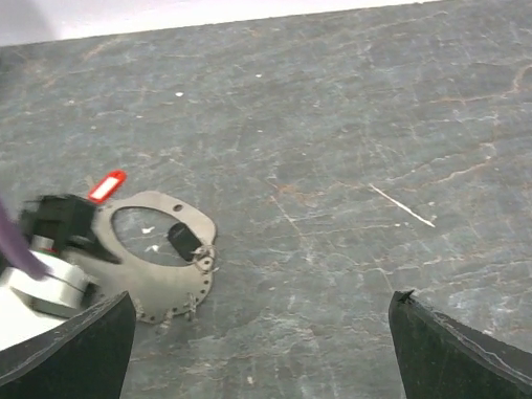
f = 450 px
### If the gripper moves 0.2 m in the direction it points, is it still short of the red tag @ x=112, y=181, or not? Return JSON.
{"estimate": true}

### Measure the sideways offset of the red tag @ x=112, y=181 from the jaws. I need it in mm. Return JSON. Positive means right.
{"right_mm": -160}

